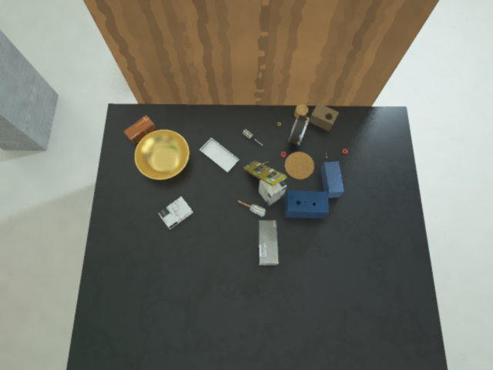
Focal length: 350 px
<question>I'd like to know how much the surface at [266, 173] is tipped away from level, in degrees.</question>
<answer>50</answer>
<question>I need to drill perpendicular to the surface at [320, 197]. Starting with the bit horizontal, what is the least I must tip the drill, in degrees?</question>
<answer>90</answer>
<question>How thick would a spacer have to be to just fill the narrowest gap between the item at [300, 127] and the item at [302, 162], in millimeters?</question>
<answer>20</answer>
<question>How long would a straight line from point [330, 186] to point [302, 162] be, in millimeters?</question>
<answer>121</answer>
